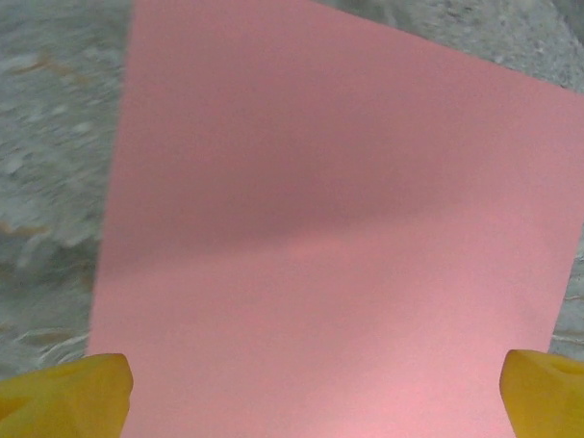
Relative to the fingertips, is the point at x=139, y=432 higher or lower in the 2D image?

In the 2D image, the point at x=139, y=432 appears lower than the fingertips.

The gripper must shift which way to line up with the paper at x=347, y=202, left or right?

From what I can see, right.

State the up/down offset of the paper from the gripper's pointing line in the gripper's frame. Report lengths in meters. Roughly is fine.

Looks like 0.02 m up.

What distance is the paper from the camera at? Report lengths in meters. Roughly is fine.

Its depth is about 0.14 m.

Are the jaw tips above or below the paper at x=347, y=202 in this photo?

In the photo, the jaw tips are below the paper at x=347, y=202.

